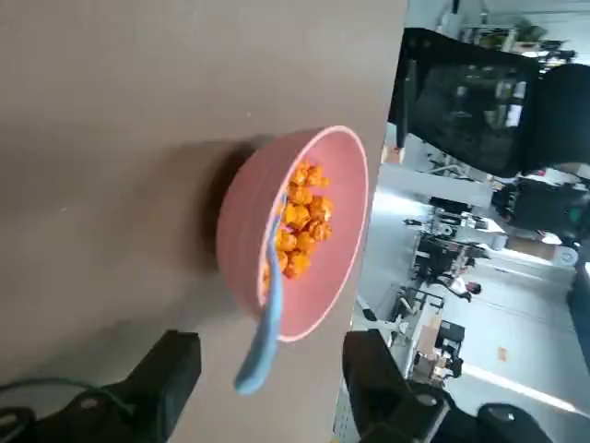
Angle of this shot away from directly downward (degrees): 63
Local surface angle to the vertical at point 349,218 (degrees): 11
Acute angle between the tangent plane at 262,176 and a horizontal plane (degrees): 71
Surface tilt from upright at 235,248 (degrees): 20
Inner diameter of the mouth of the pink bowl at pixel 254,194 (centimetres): 12.8
